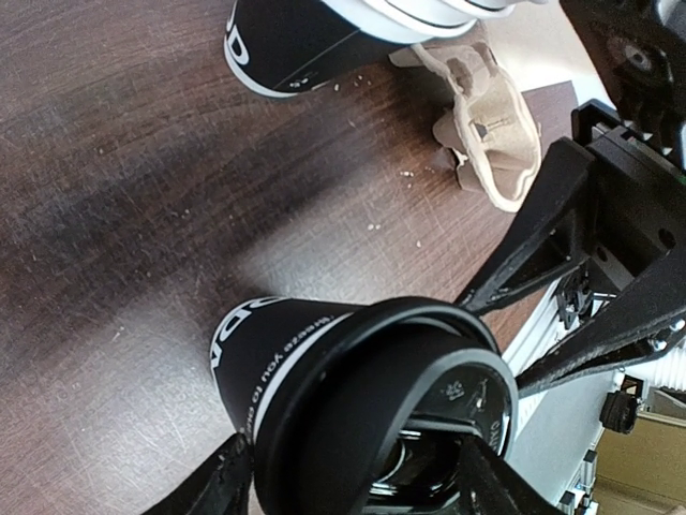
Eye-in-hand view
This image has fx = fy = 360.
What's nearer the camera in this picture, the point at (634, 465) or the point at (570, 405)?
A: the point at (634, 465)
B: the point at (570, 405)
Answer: B
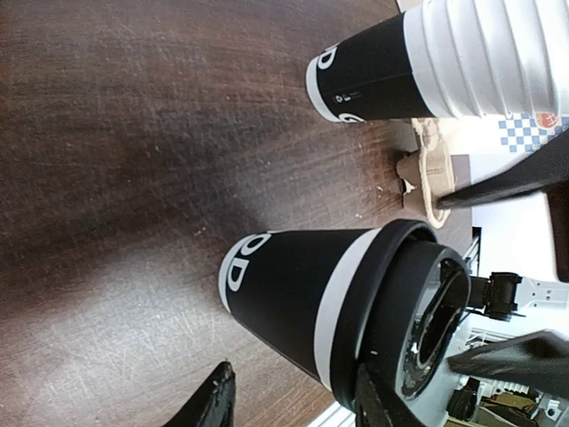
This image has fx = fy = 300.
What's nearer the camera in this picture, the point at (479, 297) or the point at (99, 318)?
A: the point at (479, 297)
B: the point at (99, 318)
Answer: B
